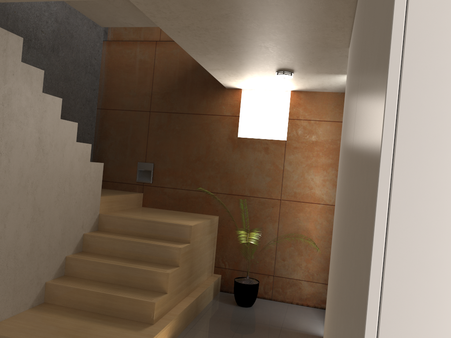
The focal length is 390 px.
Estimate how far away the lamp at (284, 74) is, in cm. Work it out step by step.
Endpoints: (275, 73), (293, 75)
Physical size ~ 17.5 cm
Apparent size = sqrt((293 - 275)**2 + (75 - 73)**2) = 18 px
Distance from the camera = focal length * physical size / apparent size = 390 * 17.5 / 18 = 379.2 cm
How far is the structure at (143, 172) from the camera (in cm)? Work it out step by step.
Endpoints: (145, 162), (144, 182)
Physical size ~ 26.6 cm
Apparent size = sqrt((145 - 144)**2 + (182 - 162)**2) = 20 px
Distance from the camera = focal length * physical size / apparent size = 390 * 26.6 / 20 = 518.7 cm
